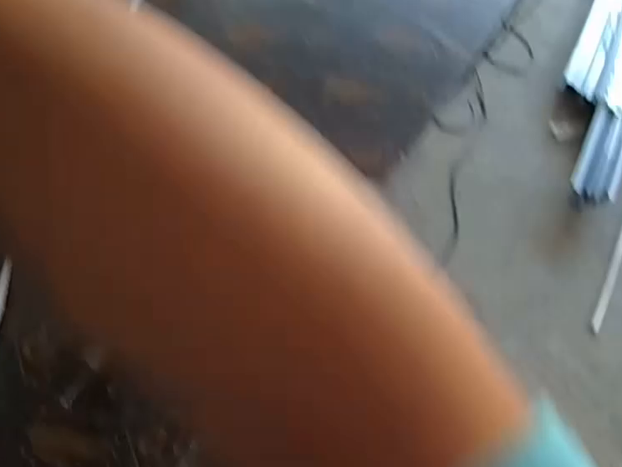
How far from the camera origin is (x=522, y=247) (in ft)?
5.274

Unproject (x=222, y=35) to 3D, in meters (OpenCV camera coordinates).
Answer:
(-0.141, -0.340, 0.826)

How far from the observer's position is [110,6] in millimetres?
110

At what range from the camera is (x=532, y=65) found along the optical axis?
6.381ft

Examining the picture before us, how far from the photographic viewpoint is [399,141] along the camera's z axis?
77.4 centimetres

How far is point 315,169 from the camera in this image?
112 millimetres

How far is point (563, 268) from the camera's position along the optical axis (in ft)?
5.230

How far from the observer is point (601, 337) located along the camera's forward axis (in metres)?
1.530

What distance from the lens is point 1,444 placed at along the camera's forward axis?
0.505 metres

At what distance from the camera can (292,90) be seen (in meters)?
0.780

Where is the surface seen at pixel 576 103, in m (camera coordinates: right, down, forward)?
(1.087, -0.556, 1.870)

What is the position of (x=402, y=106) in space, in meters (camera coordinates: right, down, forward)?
(0.146, -0.203, 0.797)
